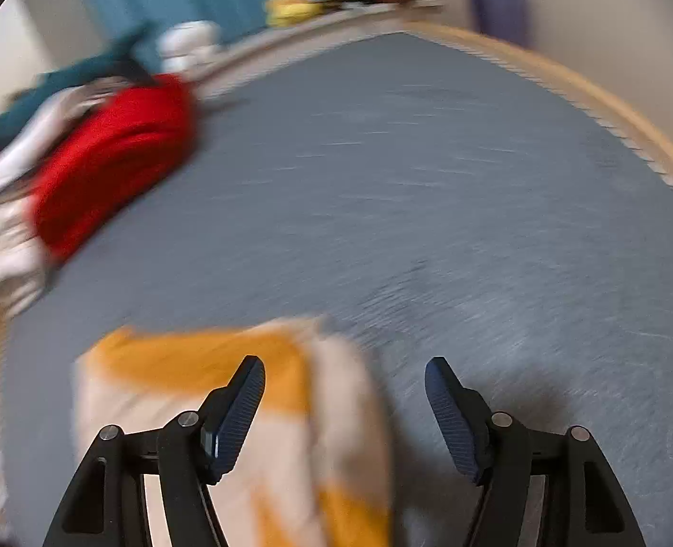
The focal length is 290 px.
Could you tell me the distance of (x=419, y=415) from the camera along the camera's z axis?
0.628 feet

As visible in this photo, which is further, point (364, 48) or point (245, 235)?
point (364, 48)

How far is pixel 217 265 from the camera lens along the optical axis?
0.343 meters

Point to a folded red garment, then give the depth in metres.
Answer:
(113, 159), 0.471 metres

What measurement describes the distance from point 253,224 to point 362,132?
225 millimetres

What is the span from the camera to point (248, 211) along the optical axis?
386 mm

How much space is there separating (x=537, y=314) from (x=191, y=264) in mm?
401

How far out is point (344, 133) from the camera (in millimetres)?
434

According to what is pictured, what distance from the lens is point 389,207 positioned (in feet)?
1.033

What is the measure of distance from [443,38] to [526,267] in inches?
34.20

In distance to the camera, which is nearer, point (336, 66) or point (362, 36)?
point (336, 66)

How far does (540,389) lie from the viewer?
0.170 meters

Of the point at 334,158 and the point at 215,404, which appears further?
the point at 334,158

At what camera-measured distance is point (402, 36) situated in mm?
778

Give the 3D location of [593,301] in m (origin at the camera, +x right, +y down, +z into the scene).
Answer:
(0.232, 0.023, 0.188)

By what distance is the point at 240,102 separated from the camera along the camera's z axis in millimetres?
727

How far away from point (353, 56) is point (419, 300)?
2.736ft

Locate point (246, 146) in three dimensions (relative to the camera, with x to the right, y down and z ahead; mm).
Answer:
(-176, -248, 514)
